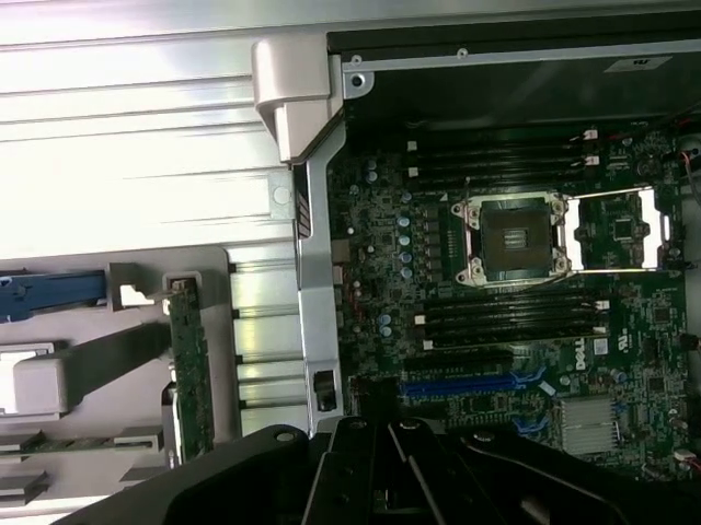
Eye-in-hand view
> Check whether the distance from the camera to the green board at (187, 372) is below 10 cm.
no
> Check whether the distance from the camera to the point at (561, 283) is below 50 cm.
yes
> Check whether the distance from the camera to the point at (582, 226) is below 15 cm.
no
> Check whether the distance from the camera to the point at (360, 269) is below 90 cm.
yes
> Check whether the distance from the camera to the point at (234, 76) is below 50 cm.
yes
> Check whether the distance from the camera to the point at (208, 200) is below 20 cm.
no
